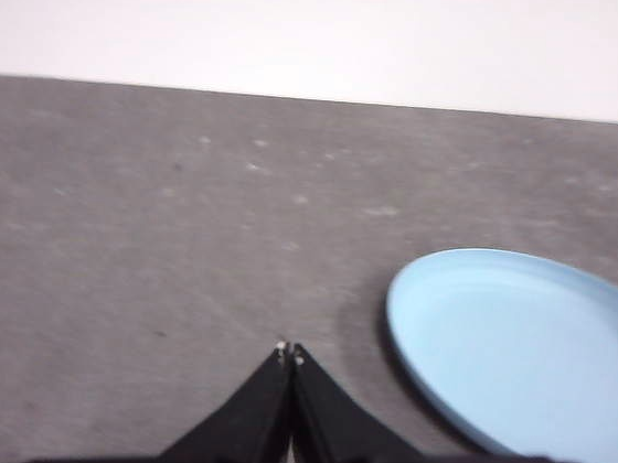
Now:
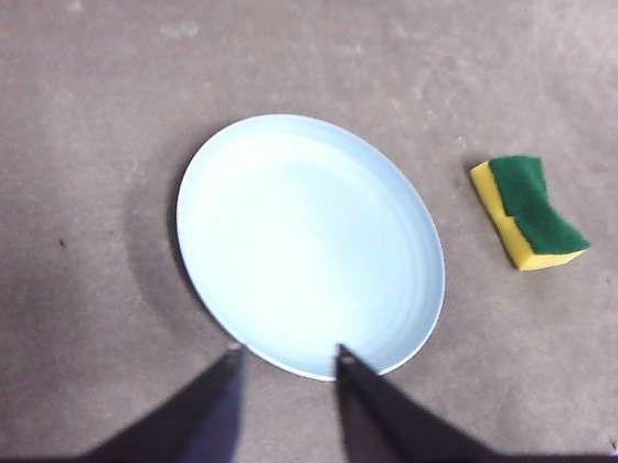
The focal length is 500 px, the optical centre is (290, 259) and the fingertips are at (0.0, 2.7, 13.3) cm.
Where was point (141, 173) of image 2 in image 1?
[353, 295]
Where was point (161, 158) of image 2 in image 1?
[369, 286]
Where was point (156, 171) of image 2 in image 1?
[365, 294]
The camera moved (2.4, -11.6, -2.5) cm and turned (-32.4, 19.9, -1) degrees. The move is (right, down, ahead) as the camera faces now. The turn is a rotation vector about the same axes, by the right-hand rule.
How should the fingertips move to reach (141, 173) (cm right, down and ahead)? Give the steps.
In image 1: (353, 295)
Lens distortion: small
With the camera's turn undone = (353, 295) rotated by (32.4, -19.9, 1) degrees = (171, -16)
Shift in y = -16 - 173 = -189 px
Pixels from centre = -16 - 259 = -275 px
Depth = (focal length · move down - pixels from centre · move ahead) / shift = (500 · (-11.6) - (-275) · (-2.5)) / (-189) = (-5800 - 687.5) / (-189) = -6487.5 / (-189) = 34.3 cm
Right of the camera = (x - centre x) · depth / focal length = (141 - 290) · 34.3 / 500 = -10.2 cm
Down from the camera = (y - centre y) · depth / focal length = (173 - 259) · 34.3 / 500 = -5.9 cm
From the fingertips = (right, down, depth) - fingertips = (-10.2, -5.9, 34.3) - (0.0, 2.7, 13.3) = (-10.2, -8.6, 21.0) cm
Would closing now pinch that exact spot? no
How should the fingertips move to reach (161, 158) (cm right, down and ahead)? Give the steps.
In image 1: (369, 286)
Lens distortion: small
With the camera's turn undone = (369, 286) rotated by (32.4, -19.9, 1) degrees = (189, -26)
Shift in y = -26 - 158 = -184 px
Pixels from centre = -26 - 259 = -285 px
Depth = (focal length · move down - pixels from centre · move ahead) / shift = (500 · (-11.6) - (-285) · (-2.5)) / (-184) = (-5800 - 712.5) / (-184) = -6512.5 / (-184) = 35.4 cm
Right of the camera = (x - centre x) · depth / focal length = (161 - 290) · 35.4 / 500 = -9.1 cm
Down from the camera = (y - centre y) · depth / focal length = (158 - 259) · 35.4 / 500 = -7.2 cm
From the fingertips = (right, down, depth) - fingertips = (-9.1, -7.2, 35.4) - (0.0, 2.7, 13.3) = (-9.1, -9.9, 22.1) cm
Would closing now pinch that exact spot? no
